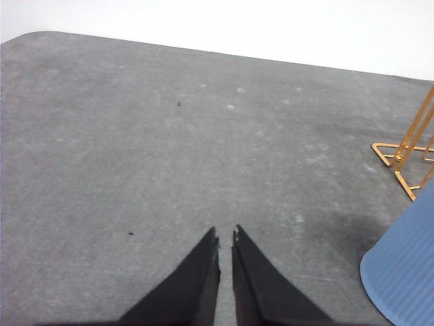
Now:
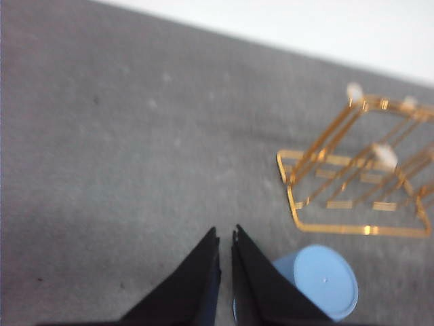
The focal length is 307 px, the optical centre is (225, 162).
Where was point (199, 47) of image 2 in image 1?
[267, 72]
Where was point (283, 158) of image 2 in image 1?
[379, 148]
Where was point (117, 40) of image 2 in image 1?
[194, 69]
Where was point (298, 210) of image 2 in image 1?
[413, 191]
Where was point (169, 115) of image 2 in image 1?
[248, 114]
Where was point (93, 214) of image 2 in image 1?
[182, 184]
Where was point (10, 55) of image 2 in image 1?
[104, 77]
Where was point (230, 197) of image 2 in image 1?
[327, 177]
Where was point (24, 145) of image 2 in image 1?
[115, 131]
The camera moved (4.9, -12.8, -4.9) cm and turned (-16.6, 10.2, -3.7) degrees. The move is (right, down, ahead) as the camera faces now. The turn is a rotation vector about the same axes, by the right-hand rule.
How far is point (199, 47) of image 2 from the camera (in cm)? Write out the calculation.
Match in image 1: (267, 72)
Lens distortion: small
With the camera's turn undone = (267, 72) rotated by (16.6, -10.2, 3.7) degrees = (223, -34)
Shift in y = -34 - 47 = -81 px
Pixels from centre = -34 - 162 = -196 px
Depth = (focal length * move down - pixels from centre * move ahead) / shift = (307 * (-12.8) - (-196) * (-4.9)) / (-81) = (-3929.6 - 960.4) / (-81) = -4890 / (-81) = 60.4 cm
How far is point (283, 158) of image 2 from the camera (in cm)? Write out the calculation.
Match in image 1: (379, 148)
Lens distortion: small
With the camera's turn undone = (379, 148) rotated by (16.6, -10.2, 3.7) degrees = (325, 68)
Shift in y = 68 - 158 = -90 px
Pixels from centre = 68 - 162 = -94 px
Depth = (focal length * move down - pixels from centre * move ahead) / shift = (307 * (-12.8) - (-94) * (-4.9)) / (-90) = (-3929.6 - 460.6) / (-90) = -4390.2 / (-90) = 48.8 cm
